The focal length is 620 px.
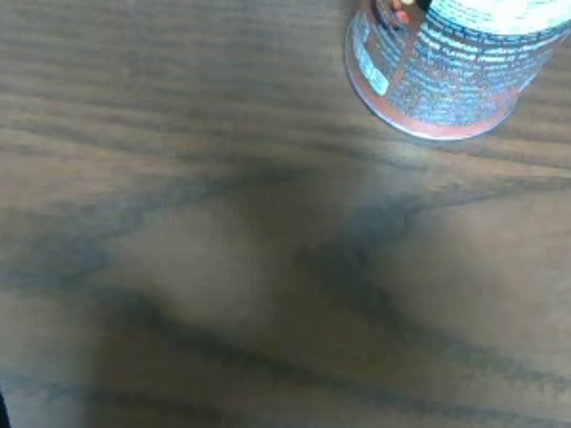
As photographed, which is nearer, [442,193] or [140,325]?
[140,325]

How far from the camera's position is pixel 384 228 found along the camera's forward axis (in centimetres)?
21.2

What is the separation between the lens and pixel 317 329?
20.0 centimetres

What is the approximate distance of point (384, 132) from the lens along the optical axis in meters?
0.224

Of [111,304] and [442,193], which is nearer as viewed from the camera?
[111,304]

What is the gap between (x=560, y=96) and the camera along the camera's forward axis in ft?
0.770

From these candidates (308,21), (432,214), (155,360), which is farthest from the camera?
(308,21)

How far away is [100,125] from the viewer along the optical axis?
217 mm

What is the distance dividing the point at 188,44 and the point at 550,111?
139 mm

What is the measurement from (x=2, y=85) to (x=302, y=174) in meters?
0.112

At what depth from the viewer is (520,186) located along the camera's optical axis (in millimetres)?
221

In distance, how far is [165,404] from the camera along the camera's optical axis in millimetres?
189

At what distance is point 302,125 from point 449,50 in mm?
64

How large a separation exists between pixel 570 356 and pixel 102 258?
0.510 ft

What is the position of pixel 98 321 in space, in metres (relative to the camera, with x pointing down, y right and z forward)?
(0.034, -0.059, 0.195)

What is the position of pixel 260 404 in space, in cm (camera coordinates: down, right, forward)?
(5.8, -0.8, 19.1)

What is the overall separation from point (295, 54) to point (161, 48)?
5.0cm

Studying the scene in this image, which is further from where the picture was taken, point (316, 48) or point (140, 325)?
point (316, 48)

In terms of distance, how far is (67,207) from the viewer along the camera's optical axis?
20.7cm

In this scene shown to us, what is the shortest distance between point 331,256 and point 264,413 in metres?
0.054

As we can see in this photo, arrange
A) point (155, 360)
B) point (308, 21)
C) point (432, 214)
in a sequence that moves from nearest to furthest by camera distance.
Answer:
point (155, 360) < point (432, 214) < point (308, 21)

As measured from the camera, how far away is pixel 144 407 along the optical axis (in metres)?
0.188

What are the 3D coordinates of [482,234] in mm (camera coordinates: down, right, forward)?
(7, 68, 214)
